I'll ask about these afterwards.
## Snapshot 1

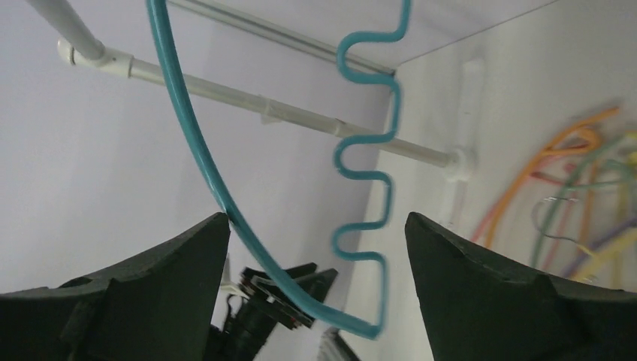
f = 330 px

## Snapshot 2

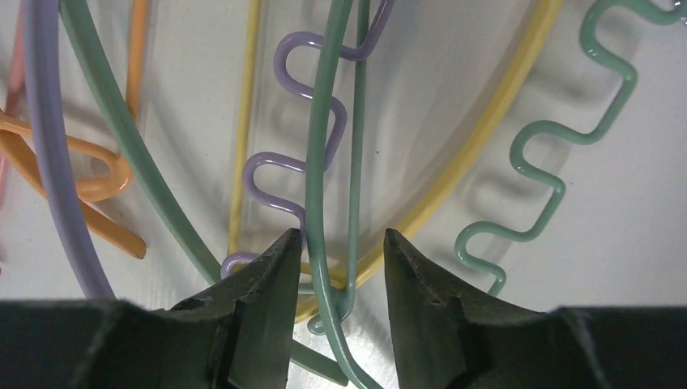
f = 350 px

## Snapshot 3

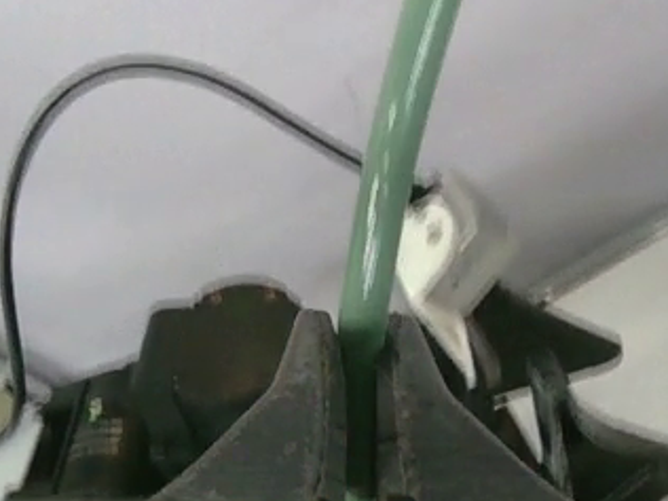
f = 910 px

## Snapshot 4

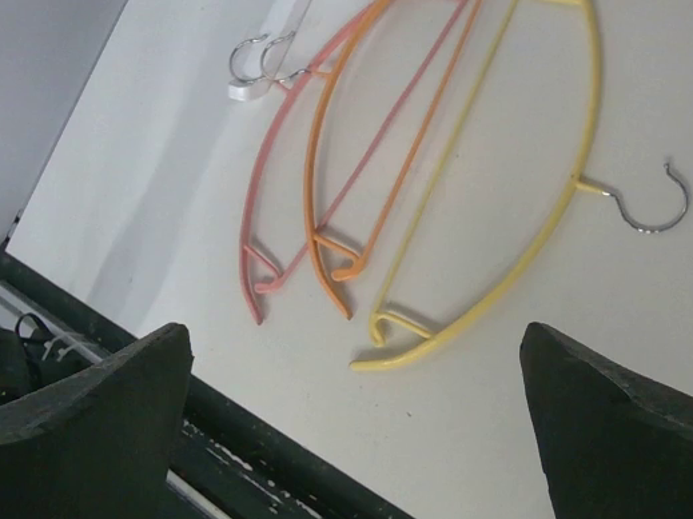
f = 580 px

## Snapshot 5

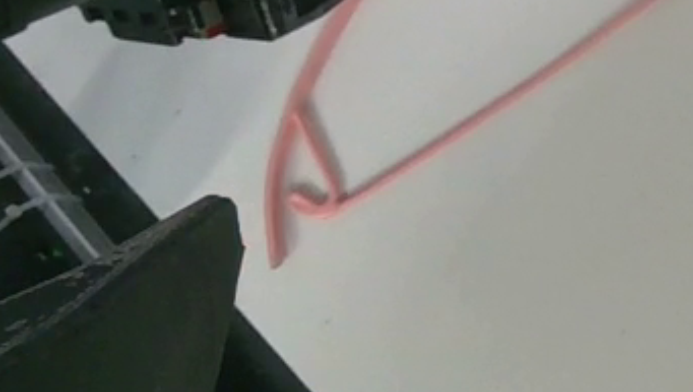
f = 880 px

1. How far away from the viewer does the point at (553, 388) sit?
41.8 centimetres
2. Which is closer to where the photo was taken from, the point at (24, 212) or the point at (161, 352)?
the point at (161, 352)
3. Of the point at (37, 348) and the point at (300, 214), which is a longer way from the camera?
the point at (300, 214)
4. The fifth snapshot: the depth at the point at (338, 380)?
46.4 centimetres
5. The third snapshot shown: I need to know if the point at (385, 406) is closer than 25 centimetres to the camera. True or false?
true
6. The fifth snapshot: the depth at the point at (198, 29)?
29.8 centimetres
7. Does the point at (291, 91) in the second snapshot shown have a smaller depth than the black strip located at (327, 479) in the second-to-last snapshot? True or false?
true
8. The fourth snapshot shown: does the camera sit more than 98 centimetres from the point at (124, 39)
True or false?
false
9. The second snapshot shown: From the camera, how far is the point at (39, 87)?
12.1 centimetres
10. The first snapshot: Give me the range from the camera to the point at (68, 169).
64.8 centimetres
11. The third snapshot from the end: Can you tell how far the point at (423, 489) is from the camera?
7.9 centimetres
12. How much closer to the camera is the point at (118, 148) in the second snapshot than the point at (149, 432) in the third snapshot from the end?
21.1 centimetres
